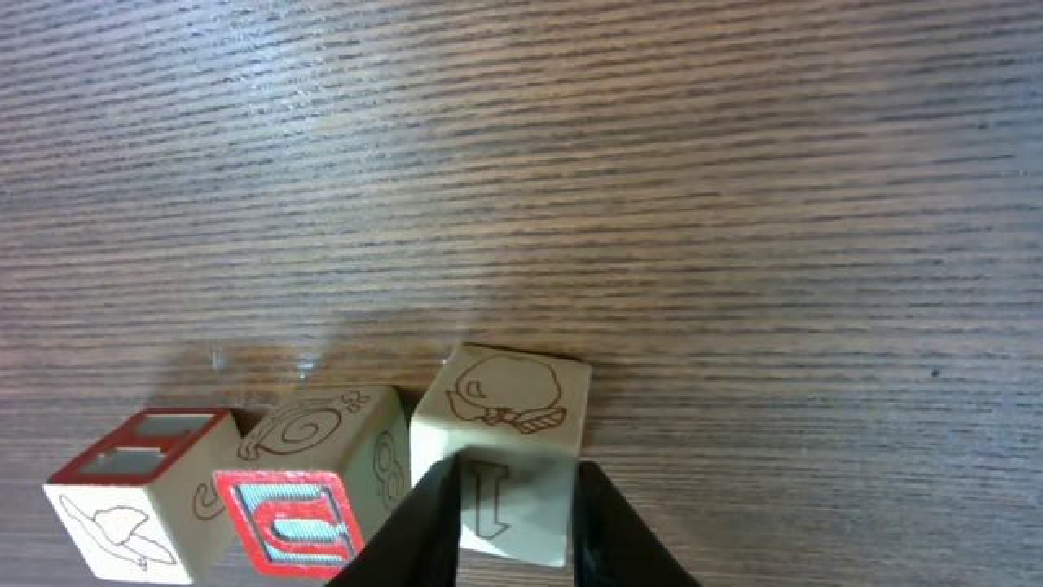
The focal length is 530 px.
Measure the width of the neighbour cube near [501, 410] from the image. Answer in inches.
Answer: 1in.
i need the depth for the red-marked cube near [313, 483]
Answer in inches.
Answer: 4in.
